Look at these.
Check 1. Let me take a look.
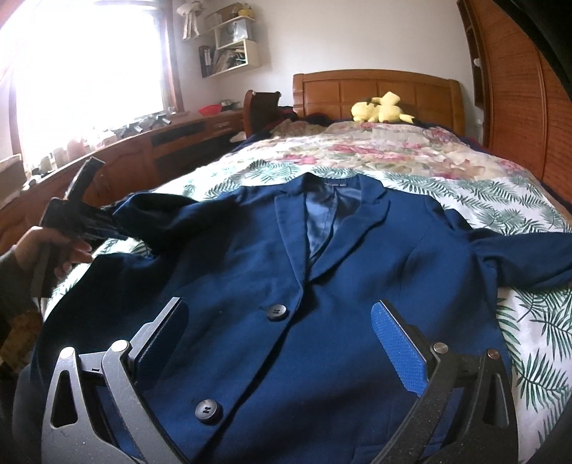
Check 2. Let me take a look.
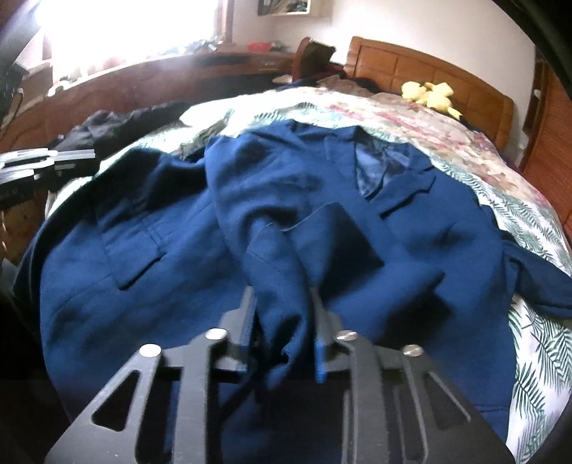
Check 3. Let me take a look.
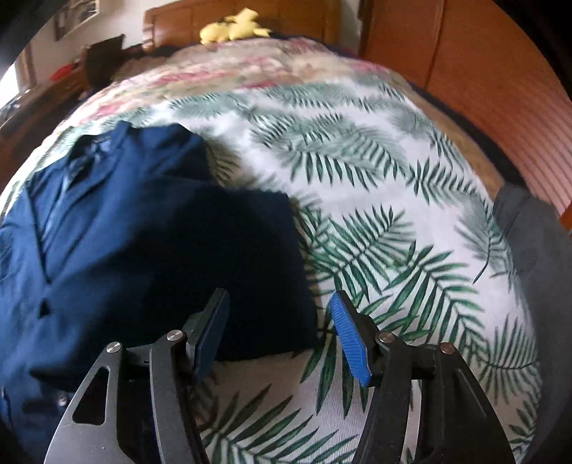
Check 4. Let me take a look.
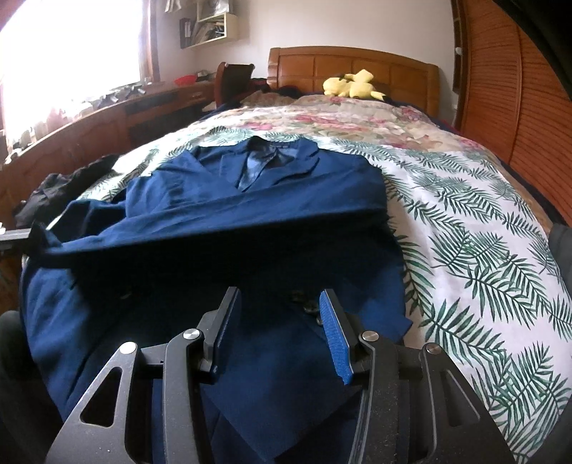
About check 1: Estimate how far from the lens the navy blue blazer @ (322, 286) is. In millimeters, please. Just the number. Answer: 226
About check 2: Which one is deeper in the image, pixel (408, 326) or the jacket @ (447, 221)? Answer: jacket @ (447, 221)
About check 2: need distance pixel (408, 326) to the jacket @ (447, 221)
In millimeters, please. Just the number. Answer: 174
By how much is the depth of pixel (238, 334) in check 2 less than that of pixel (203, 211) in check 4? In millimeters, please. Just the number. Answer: 183
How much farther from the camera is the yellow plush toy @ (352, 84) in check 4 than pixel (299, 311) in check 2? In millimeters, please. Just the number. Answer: 1188
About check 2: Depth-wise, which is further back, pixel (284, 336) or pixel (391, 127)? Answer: pixel (391, 127)
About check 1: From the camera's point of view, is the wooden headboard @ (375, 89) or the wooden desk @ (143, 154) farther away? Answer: wooden headboard
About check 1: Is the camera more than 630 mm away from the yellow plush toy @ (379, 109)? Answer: Yes.
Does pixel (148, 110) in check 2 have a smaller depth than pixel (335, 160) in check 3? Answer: No.
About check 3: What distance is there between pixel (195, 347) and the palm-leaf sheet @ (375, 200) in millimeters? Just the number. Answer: 197
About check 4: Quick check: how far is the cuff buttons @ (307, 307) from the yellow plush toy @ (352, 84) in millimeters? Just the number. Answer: 1714
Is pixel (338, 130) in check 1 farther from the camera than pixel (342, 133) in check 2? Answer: Yes.
